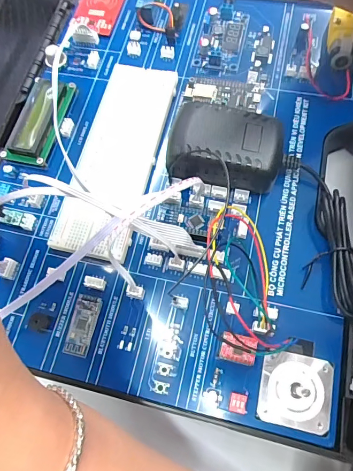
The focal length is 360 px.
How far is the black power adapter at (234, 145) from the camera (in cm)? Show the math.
Edges: (169, 136), (283, 157)
Real size ~ 8.3 cm
Size in the image = sqrt((283 - 169)**2 + (157 - 136)**2) = 116 px
Distance from the camera = focal length * real size / size in the image = 360 * 8.3 / 116 = 25.8 cm
